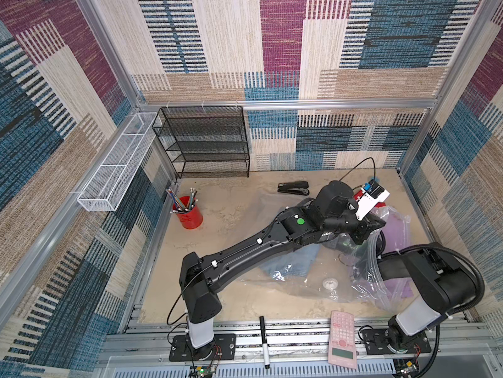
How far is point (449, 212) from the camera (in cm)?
93.7
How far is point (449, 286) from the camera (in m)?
0.469
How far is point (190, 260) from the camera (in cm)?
45.2
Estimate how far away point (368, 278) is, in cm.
65.2
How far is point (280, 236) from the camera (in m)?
0.481
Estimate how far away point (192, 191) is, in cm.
94.6
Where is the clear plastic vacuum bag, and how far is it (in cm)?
(338, 266), 79.7 cm
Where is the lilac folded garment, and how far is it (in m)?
(398, 233), 0.773 m
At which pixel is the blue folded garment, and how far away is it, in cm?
(297, 263), 81.0 cm
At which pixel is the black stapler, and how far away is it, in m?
(286, 187), 1.127 m
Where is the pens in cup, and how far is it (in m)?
(180, 209), 0.892 m
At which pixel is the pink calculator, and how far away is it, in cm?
(341, 328), 76.7 cm
